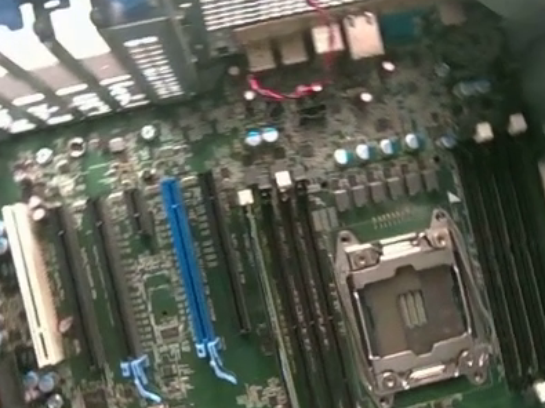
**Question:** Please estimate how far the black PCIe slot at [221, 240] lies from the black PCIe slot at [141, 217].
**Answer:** 4.5 centimetres

